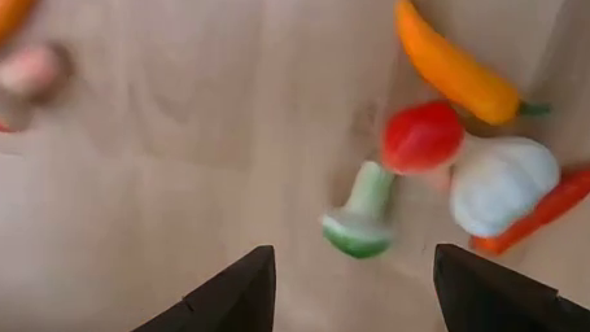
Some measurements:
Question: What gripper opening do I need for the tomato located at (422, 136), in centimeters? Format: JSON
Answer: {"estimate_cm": 2.7}

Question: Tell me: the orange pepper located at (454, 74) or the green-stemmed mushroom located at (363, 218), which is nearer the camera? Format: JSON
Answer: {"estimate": "orange pepper"}

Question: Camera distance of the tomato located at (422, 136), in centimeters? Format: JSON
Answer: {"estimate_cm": 13.3}

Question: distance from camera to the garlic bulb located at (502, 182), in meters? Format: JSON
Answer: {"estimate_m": 0.131}

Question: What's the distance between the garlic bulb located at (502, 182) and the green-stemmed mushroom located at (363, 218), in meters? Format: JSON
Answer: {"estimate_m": 0.048}

